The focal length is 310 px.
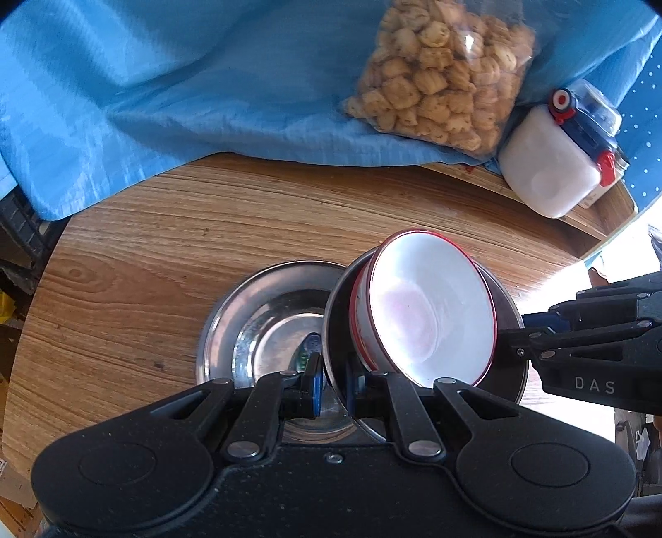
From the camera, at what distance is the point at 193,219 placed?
27.4 centimetres

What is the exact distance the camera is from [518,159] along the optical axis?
0.883 ft

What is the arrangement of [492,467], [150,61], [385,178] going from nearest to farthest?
[492,467] → [150,61] → [385,178]

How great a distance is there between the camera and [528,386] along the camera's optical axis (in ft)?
0.86

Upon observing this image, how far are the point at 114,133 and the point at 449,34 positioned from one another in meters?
0.35

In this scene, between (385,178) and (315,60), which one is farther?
(385,178)

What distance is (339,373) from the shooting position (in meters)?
0.13

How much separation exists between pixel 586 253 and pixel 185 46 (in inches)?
23.97

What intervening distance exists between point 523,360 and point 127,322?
0.945ft

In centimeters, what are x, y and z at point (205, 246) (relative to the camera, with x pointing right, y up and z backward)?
(-11.7, 3.4, -26.4)

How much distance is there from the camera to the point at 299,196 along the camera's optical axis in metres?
0.31

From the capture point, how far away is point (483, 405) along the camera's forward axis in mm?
78

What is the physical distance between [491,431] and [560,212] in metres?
0.33

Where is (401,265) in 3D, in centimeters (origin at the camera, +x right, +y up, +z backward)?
(3.6, 1.0, -15.9)

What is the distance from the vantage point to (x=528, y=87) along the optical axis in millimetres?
222

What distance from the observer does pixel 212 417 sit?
70mm

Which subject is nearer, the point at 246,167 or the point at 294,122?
the point at 294,122

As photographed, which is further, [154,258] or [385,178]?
[385,178]

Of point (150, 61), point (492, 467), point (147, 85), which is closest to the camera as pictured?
point (492, 467)

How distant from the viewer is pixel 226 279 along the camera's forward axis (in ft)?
0.83

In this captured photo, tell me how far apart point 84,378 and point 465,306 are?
0.29m

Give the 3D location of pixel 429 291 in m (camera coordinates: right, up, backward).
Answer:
(0.054, -0.005, -0.168)

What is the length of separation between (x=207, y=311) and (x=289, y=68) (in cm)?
26.3
